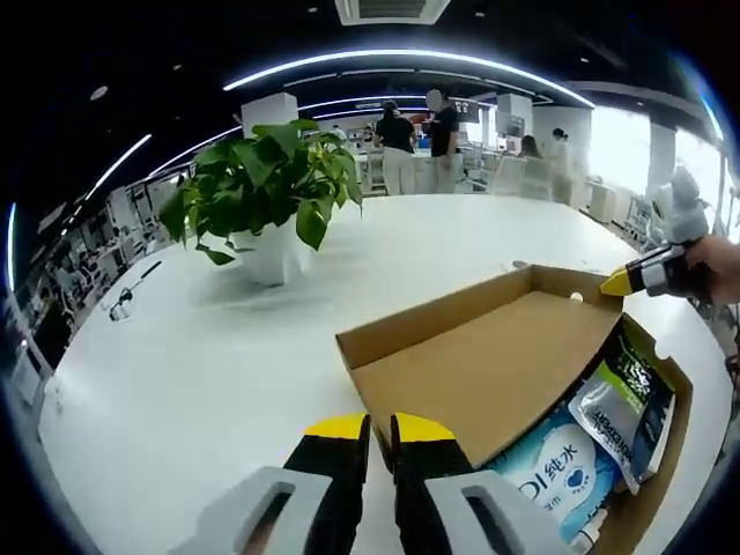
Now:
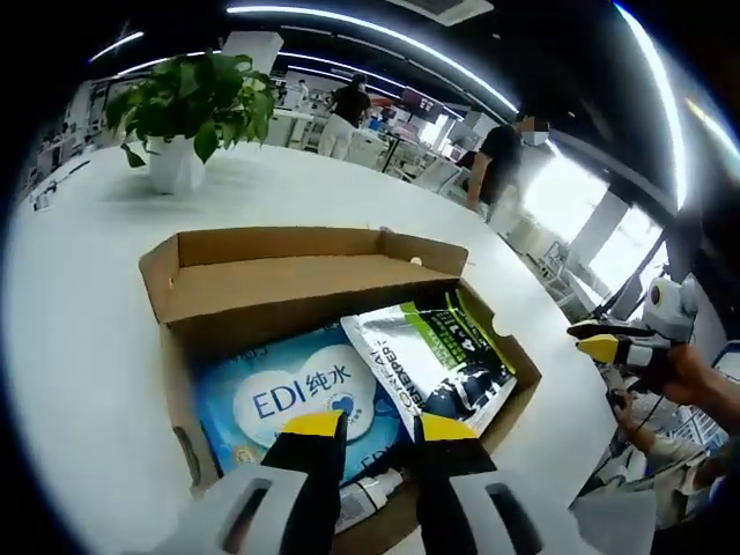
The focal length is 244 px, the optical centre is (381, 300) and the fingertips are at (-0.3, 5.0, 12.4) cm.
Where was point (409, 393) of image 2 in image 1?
[620, 449]
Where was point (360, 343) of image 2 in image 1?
[582, 419]
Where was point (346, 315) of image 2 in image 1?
[569, 399]
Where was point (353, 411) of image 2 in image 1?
[583, 479]
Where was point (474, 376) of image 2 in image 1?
[653, 409]
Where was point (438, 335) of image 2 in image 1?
[627, 384]
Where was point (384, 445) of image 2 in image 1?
[602, 495]
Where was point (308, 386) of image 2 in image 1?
[547, 474]
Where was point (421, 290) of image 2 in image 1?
[606, 345]
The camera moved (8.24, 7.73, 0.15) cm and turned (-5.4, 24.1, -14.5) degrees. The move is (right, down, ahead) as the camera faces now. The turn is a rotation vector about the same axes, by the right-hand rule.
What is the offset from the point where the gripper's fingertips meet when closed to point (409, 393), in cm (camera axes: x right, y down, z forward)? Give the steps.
Match in image 1: (620, 449)
Lens distortion: too large to triangulate
Depth ≈ 16.3 cm
Right of the camera ≈ 2.0 cm
Down from the camera ≈ 6.6 cm
From the fingertips = (right, down, depth) - fingertips = (2.0, 6.6, 16.3) - (-0.3, 5.0, 12.4) = (2.3, 1.6, 3.9) cm
If I closed now, would that point be between the fingertips? no
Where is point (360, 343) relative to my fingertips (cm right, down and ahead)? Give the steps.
Match in image 1: (582, 419)
Lens distortion: too large to triangulate
Depth ≈ 17.3 cm
Right of the camera = (x - centre x) × depth / focal length = (360 - 381) × 17.3 / 244 = -1.5 cm
Down from the camera = (y - centre y) × depth / focal length = (343 - 300) × 17.3 / 244 = 3.0 cm
From the fingertips = (right, down, depth) - fingertips = (-1.5, 3.0, 17.3) - (-0.3, 5.0, 12.4) = (-1.2, -2.0, 4.9) cm
If I closed now, would that point be between the fingertips? no
